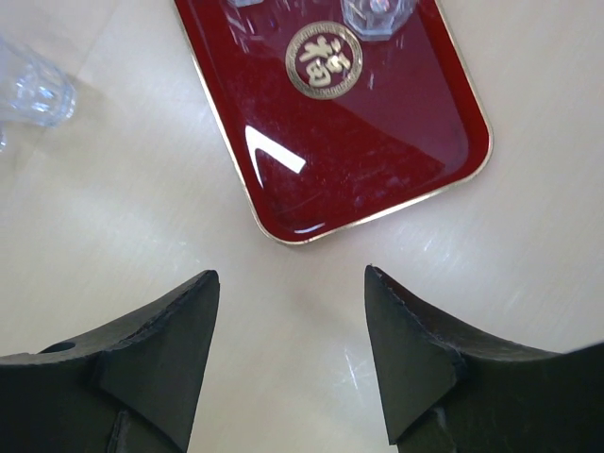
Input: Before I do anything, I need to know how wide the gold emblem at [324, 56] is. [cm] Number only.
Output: 5.5
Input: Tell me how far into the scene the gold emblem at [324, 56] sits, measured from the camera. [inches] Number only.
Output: 10.6
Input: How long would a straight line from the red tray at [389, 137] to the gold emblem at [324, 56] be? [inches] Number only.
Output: 3.0
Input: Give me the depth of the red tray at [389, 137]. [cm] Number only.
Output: 26.4
